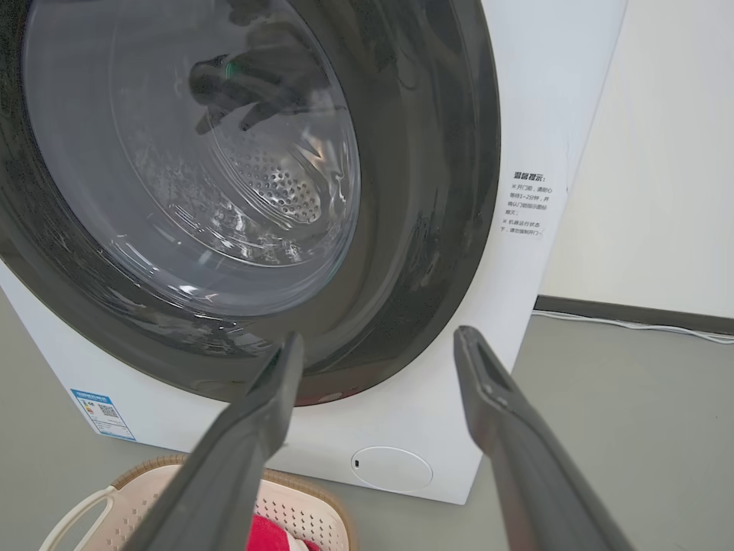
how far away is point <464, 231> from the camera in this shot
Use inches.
about 10.8 in
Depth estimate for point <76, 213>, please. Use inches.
about 16.0 in
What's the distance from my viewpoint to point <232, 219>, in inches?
about 16.1 in
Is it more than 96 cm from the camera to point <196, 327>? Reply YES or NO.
NO
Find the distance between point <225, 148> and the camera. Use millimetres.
about 373 mm
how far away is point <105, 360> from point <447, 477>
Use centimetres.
about 51.8 cm
